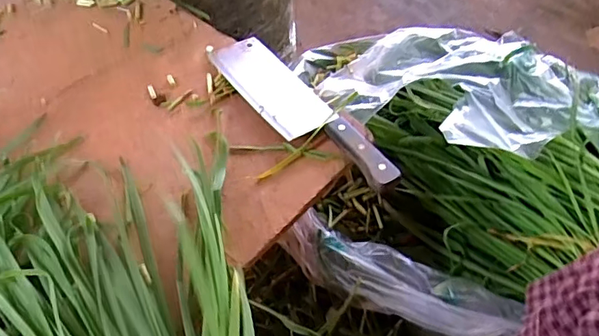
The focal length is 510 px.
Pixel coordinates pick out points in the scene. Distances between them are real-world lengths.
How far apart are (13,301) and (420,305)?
15.88 inches

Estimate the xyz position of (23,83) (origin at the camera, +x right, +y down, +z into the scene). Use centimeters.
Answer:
(-32.6, -10.0, 59.9)

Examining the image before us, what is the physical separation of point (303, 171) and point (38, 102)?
1.043ft

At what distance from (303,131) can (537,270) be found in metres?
0.32

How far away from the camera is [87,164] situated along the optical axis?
1.721 ft

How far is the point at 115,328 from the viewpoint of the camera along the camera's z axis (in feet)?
1.36

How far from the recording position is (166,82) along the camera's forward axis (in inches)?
23.26

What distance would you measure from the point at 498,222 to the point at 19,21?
666mm

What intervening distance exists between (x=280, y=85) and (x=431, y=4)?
0.84 meters

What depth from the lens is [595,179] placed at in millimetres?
606

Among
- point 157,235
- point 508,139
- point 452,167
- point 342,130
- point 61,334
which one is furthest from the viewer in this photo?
point 452,167

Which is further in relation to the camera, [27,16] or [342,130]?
[27,16]

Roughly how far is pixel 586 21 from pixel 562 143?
0.84 meters

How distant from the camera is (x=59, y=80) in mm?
600

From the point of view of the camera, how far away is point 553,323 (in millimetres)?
469

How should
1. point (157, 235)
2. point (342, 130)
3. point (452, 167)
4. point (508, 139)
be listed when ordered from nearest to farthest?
point (157, 235)
point (342, 130)
point (508, 139)
point (452, 167)

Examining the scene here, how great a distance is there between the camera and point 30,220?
0.48 metres

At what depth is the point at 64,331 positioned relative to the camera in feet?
1.35

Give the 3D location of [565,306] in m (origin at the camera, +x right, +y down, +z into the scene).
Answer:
(0.241, 0.126, 0.459)

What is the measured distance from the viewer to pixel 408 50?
730 mm

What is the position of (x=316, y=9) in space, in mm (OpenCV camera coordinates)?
(44, -395, 1266)

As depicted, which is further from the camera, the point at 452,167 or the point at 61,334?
the point at 452,167

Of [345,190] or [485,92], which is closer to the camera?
[485,92]
